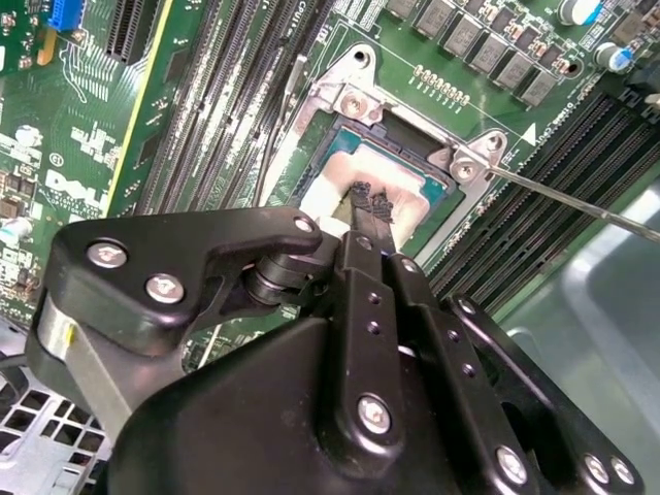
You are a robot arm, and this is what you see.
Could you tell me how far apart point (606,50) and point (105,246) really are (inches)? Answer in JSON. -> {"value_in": 5.9}
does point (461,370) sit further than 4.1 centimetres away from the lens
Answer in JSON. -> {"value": true}
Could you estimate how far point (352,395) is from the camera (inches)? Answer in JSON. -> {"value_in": 2.5}
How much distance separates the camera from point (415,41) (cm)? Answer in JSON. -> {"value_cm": 12.9}
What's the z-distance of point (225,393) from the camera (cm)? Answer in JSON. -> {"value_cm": 6.1}
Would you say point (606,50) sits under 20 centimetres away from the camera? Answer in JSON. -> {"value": true}
